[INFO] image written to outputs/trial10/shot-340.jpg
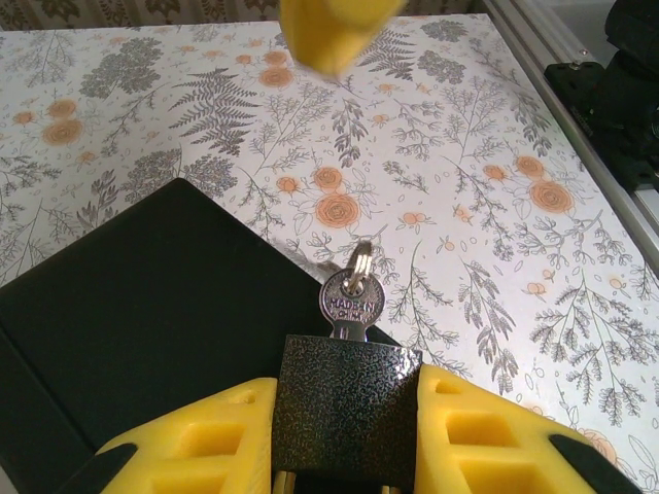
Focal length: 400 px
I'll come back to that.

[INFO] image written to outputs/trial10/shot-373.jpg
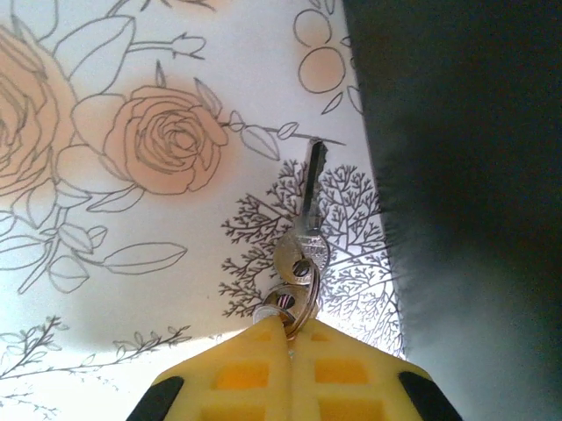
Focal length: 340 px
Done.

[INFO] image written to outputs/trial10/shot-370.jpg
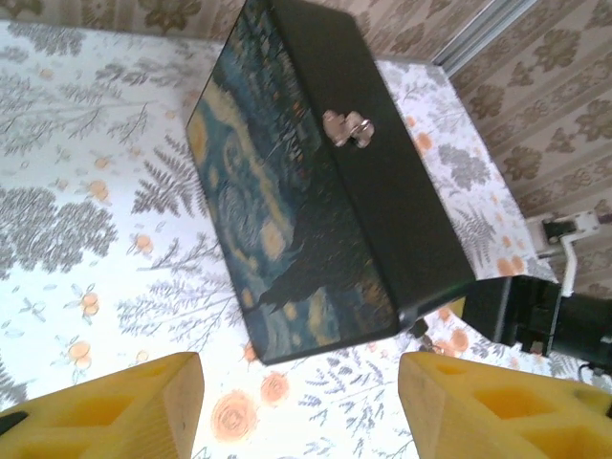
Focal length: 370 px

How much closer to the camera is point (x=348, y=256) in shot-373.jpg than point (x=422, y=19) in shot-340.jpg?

46.0 centimetres

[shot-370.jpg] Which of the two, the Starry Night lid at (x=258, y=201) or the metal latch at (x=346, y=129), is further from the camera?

the Starry Night lid

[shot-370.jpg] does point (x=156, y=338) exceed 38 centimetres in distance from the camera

no

